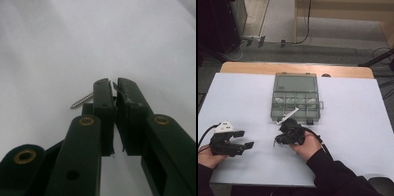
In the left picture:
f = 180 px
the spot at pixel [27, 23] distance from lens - 14.5 cm
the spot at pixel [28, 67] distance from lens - 13.4 cm
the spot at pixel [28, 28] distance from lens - 14.3 cm
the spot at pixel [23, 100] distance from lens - 12.8 cm
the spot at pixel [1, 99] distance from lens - 13.4 cm
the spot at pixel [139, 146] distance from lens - 7.9 cm
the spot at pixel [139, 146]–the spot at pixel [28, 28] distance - 12.6 cm
